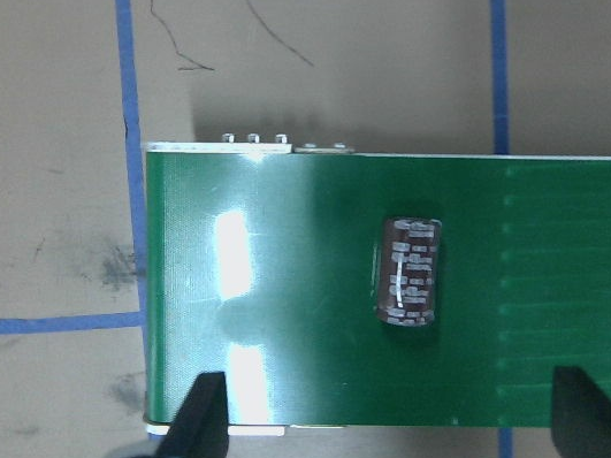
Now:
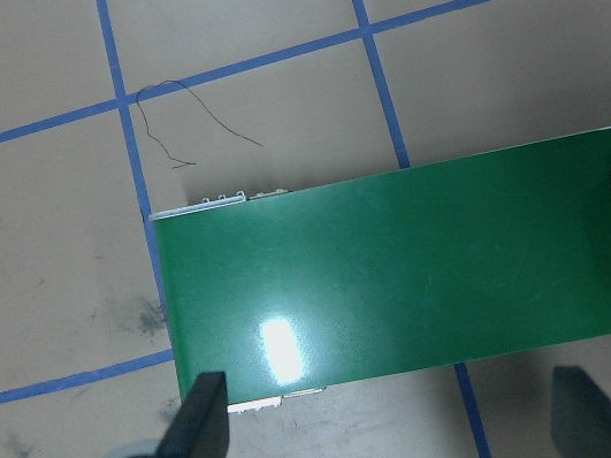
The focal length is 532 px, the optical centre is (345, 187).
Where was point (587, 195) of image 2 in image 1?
out of view
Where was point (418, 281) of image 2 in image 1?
[508, 315]
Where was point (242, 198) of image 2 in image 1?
[284, 148]
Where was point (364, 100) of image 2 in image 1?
[469, 33]
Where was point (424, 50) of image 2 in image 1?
out of view
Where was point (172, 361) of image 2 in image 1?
[138, 328]
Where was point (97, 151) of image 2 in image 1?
[72, 18]
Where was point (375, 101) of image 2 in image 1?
[485, 38]
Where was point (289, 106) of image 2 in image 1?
[362, 16]
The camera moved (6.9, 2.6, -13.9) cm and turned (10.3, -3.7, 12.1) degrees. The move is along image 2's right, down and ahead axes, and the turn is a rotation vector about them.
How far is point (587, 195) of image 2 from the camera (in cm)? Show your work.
Same point in image 1: out of view, so can't triangulate
Estimated depth ~ 40.5 cm
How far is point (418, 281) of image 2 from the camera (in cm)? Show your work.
Same point in image 1: (508, 315)
Lens distortion: small
With the camera's turn undone = (508, 315) rotated by (-10.3, 3.7, -12.1) degrees = (593, 381)
Disparity in x = 593 - 418 = 175 px
Pixels from centre = 593 - 345 = 248 px
Depth = (focal length * move right - pixels from centre * move ahead) / disparity = (532 * 6.9 - 248 * (-13.9)) / 175 = (3670.8 - (-3447.2)) / 175 = 7118 / 175 = 40.7 cm
